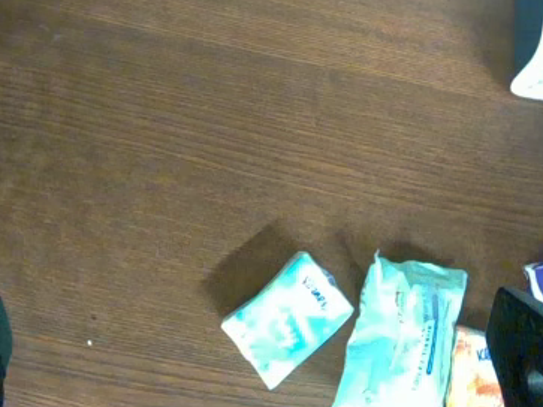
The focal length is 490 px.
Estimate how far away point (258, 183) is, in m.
0.37
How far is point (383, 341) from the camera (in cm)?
30.8
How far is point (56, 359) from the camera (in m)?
0.33
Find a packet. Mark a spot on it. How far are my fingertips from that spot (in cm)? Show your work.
Where the fingertips would meet: pixel (246, 318), depth ≈ 9.5 cm
Packet: pixel (395, 377), depth ≈ 30.0 cm
Ahead = object depth - fingertip depth = 30.0 - 9.5 = 20.5 cm
Right of the fingertips ≈ 9.0 cm
Down from the fingertips ≈ 11.0 cm
Distance = √(ahead² + right² + down²) = √(20.5² + 9.0² + 11.0²) = 24.9 cm
